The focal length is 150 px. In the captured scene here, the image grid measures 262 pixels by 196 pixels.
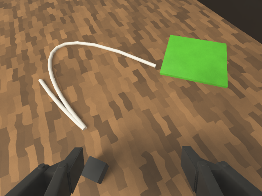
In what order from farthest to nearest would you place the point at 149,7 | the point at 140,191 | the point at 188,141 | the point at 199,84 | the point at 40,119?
the point at 149,7 > the point at 199,84 > the point at 40,119 > the point at 188,141 > the point at 140,191

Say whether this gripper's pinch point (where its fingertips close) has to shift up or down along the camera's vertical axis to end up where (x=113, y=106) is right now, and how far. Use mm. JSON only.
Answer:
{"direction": "up", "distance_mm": 41}

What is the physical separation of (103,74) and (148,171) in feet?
0.544

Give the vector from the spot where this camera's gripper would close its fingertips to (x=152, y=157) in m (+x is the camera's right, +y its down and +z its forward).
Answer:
(0.024, 0.019, 0.046)

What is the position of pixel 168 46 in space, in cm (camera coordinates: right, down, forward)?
(7.1, -9.8, 29.0)

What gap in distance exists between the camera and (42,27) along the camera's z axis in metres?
0.341

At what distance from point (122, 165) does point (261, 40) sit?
510mm

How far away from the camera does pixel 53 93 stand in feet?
0.796

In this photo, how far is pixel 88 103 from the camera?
0.230m

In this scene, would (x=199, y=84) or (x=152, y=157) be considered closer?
(x=152, y=157)

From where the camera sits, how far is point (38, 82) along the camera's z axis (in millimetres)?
256

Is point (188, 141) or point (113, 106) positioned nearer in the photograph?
point (188, 141)

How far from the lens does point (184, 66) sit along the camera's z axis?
0.854 feet

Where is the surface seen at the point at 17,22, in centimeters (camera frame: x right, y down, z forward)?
(-26.4, -17.5, 35.5)

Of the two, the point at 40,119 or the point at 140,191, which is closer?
the point at 140,191

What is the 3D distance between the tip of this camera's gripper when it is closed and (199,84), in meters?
0.167

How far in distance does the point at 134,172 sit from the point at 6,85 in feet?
0.811

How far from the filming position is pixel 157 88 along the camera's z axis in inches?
9.52

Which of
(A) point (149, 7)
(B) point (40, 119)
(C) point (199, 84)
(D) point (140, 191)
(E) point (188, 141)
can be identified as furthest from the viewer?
(A) point (149, 7)

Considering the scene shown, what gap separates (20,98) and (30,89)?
0.063ft

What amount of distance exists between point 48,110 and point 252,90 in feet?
1.011

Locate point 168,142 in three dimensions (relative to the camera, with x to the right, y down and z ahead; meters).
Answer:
(0.048, 0.057, 0.196)

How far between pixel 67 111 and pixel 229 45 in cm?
31.1

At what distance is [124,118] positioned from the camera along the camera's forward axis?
215 mm

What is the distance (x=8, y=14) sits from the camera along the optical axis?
0.375 meters

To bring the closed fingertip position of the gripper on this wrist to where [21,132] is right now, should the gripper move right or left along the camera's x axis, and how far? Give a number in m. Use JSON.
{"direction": "left", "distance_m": 0.151}

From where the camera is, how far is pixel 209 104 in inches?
8.82
